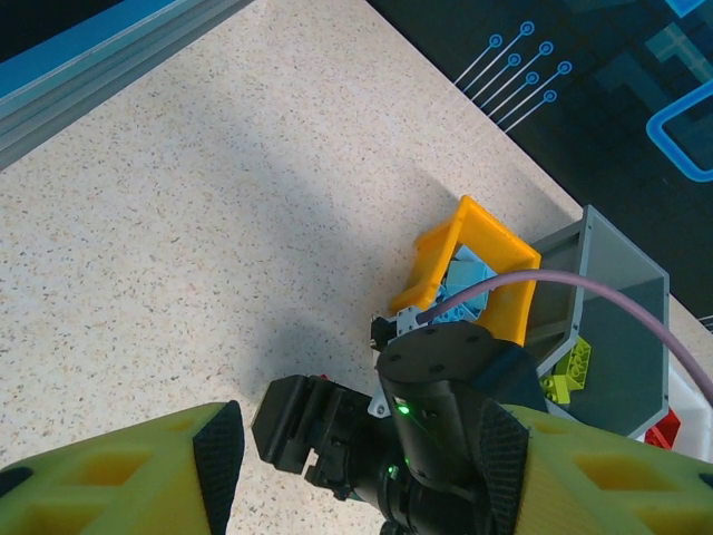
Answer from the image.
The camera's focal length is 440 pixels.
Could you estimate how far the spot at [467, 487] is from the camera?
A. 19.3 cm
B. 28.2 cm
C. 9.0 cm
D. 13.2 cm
A.
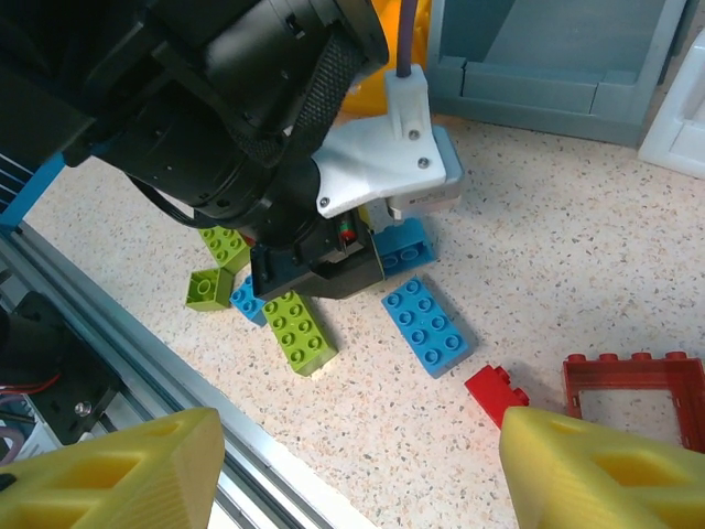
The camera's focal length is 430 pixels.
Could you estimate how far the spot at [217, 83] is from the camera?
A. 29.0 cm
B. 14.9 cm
B.
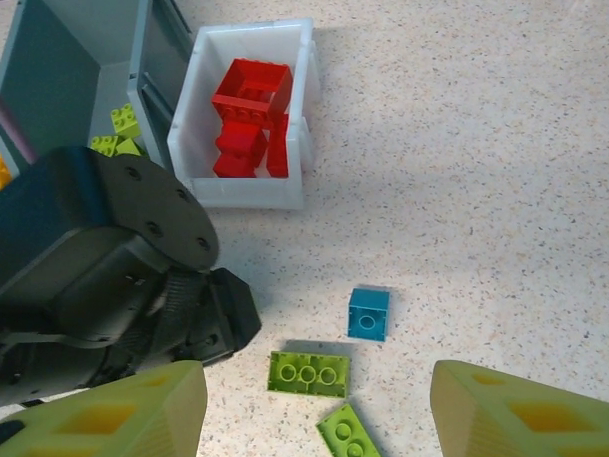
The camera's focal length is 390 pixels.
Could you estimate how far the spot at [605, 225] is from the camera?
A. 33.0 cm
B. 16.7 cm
A.
